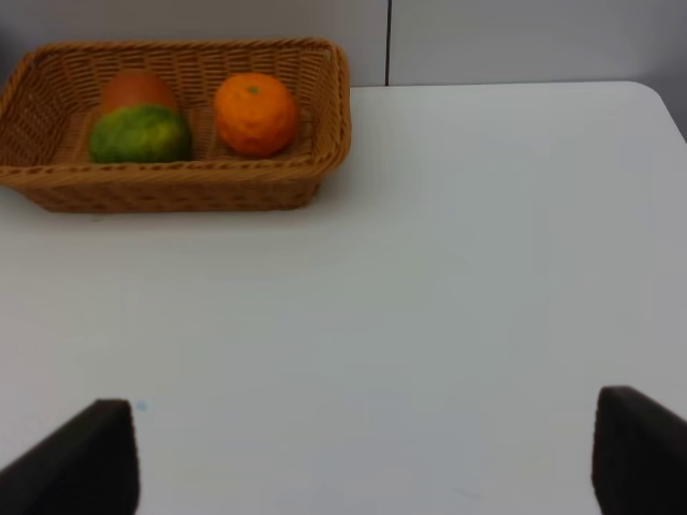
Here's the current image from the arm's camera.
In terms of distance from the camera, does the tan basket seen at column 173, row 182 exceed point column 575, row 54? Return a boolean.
false
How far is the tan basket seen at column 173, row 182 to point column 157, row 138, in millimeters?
about 58 mm
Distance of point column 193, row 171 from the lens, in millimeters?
about 476 mm
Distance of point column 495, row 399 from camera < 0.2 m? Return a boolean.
false
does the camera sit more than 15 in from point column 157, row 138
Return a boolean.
true
